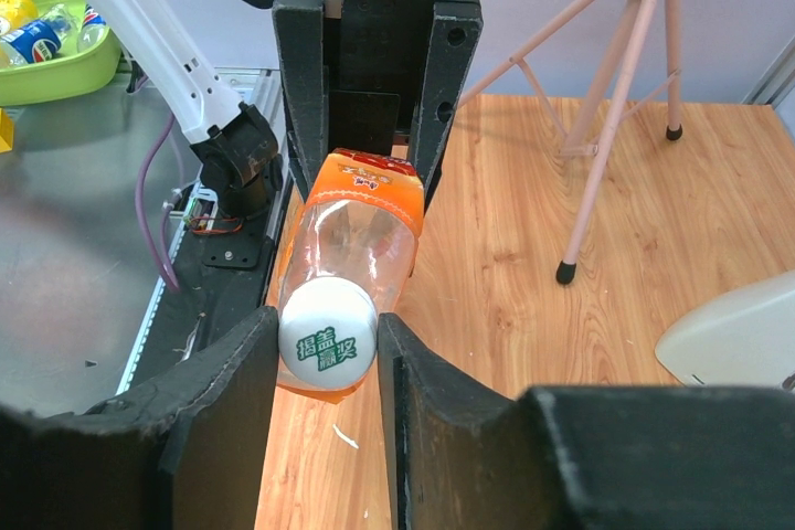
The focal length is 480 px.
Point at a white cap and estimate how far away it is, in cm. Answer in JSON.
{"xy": [328, 311], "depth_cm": 14.2}
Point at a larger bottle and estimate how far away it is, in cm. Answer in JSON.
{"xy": [351, 248], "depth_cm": 16.9}
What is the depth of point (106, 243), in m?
0.612
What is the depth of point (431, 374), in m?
0.091
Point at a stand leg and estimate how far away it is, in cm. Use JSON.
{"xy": [605, 149], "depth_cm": 48.5}
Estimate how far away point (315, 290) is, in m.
0.145
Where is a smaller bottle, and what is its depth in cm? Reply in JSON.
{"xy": [27, 46], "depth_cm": 79.1}
